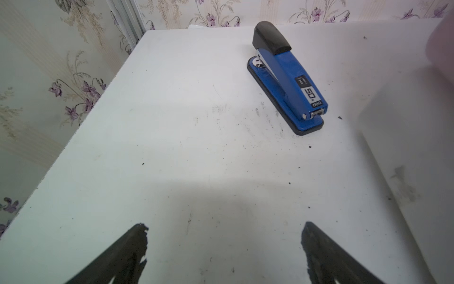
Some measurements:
How far does the blue stapler at pixel (281,76) sit from the gripper fingertips? A rough figure will do. It measures 7 inches.
